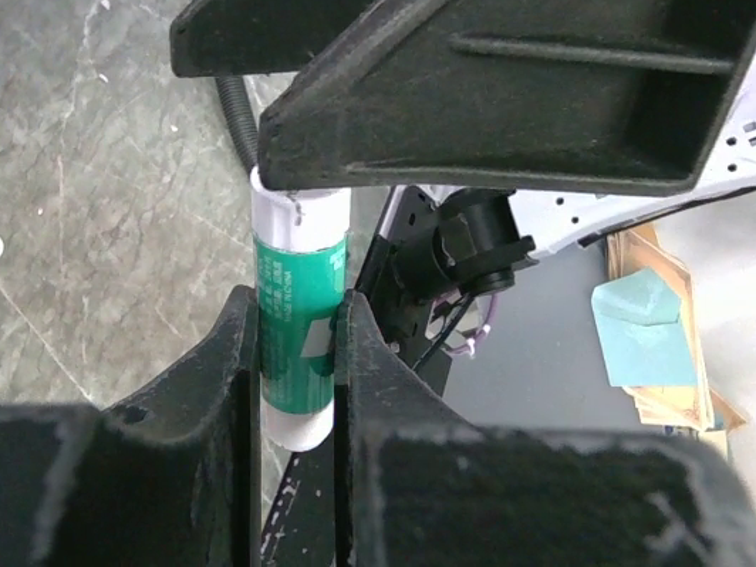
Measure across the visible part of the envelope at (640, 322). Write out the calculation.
Real size ≈ 15.0 cm
Edge pixels: (630, 274), (653, 384)
Size in the image = √((653 - 630)² + (384 - 274)²) = 112 px
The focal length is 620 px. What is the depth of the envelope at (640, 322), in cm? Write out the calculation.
Distance from the camera = focal length · real size / size in the image = 620 · 15.0 / 112 = 83.0 cm
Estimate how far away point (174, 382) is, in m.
0.088
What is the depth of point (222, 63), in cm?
13.7
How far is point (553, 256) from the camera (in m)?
0.790
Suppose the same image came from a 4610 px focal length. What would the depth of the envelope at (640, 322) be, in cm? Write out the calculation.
Distance from the camera = focal length · real size / size in the image = 4610 · 15.0 / 112 = 617.4 cm
